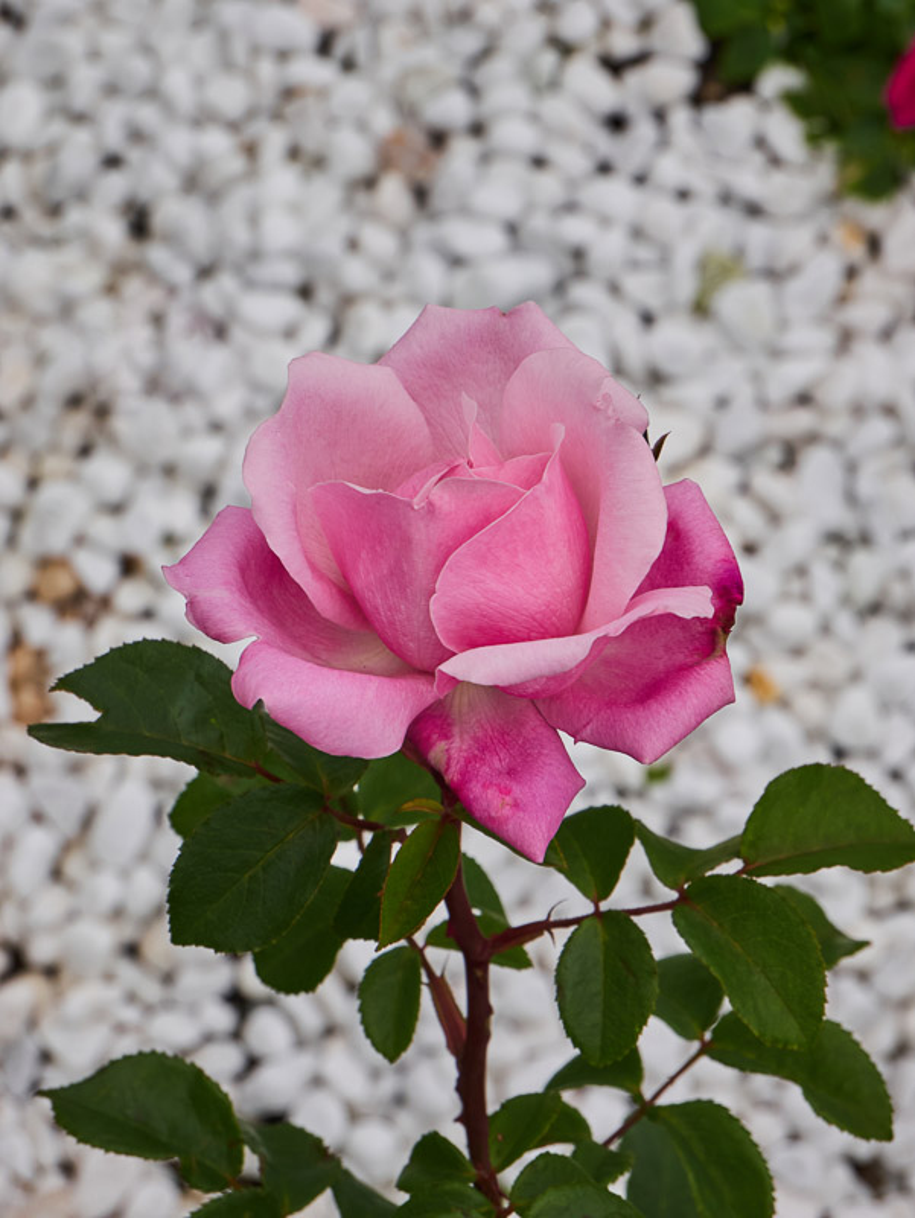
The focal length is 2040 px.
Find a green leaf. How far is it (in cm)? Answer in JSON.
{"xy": [160, 710], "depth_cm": 36.8}
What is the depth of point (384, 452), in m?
0.349
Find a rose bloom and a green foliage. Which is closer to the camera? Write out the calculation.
Rose bloom: at (468, 568), depth ≈ 32.2 cm
Green foliage: at (156, 1116), depth ≈ 42.2 cm
Compare the depths: 32.2 < 42.2
Closer: rose bloom
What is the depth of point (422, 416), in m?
0.352
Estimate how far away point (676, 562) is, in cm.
34.1
